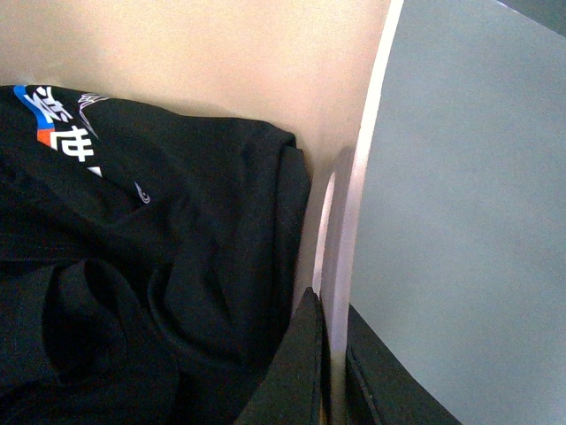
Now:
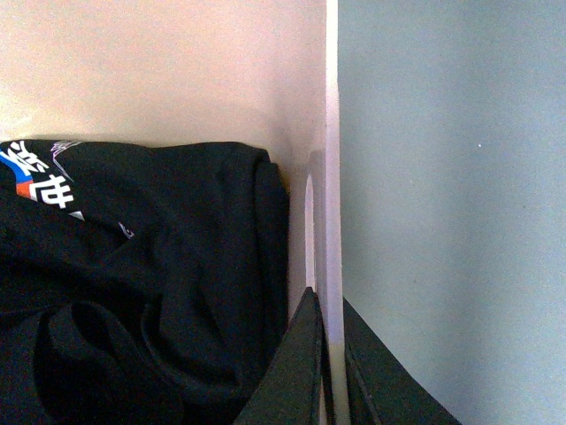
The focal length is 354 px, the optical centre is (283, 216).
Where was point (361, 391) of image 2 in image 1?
on the gripper
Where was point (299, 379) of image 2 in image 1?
on the gripper
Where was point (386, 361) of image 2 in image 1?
on the gripper
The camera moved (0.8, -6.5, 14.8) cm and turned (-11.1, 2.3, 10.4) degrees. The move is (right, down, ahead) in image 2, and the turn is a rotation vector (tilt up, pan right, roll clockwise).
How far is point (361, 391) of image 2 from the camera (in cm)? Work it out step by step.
Match in image 1: it moves with the camera, so can't triangulate
Depth by eye ≈ 6.6 cm
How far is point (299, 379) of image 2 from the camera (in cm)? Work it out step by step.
Match in image 1: it moves with the camera, so can't triangulate
Depth by eye ≈ 6.6 cm
